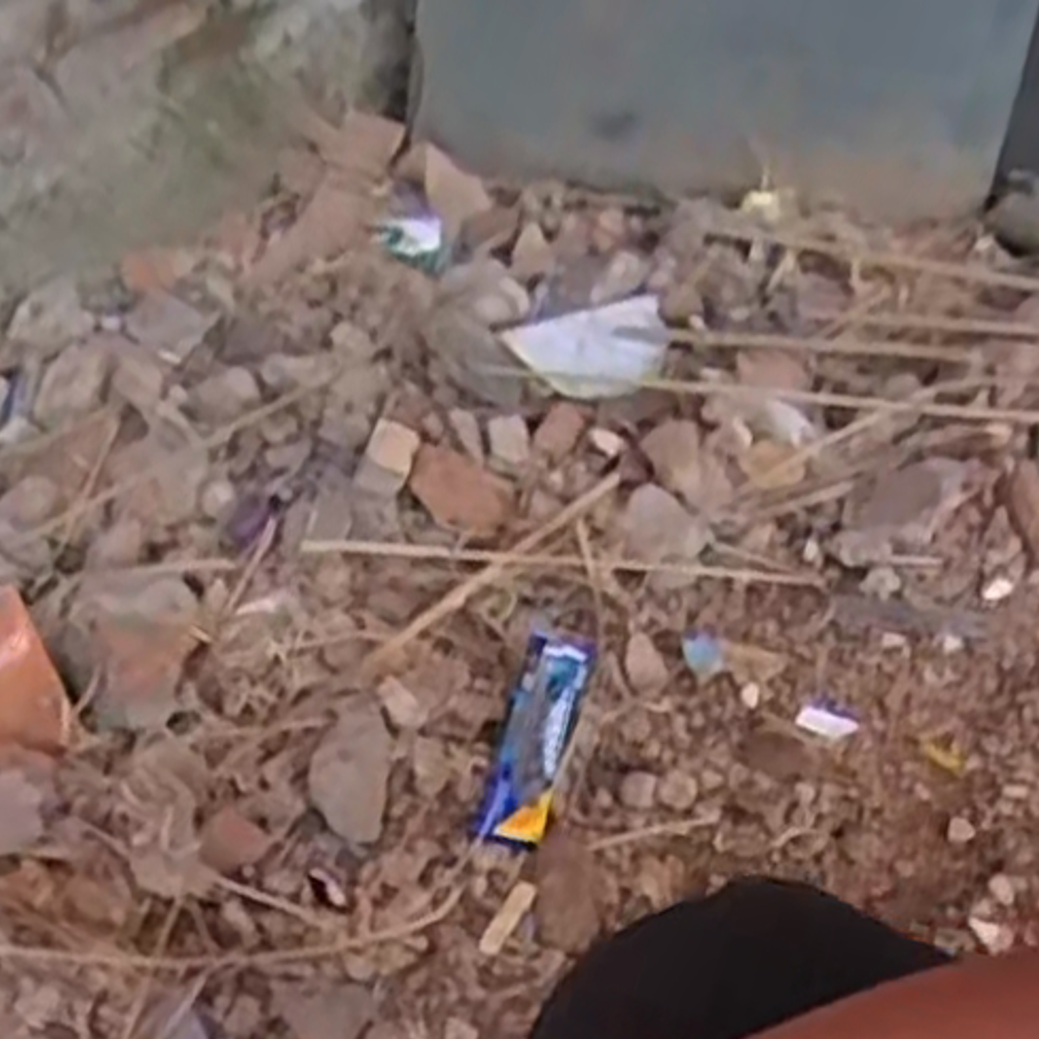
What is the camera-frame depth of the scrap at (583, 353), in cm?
144.1
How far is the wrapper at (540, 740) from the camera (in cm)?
105.9
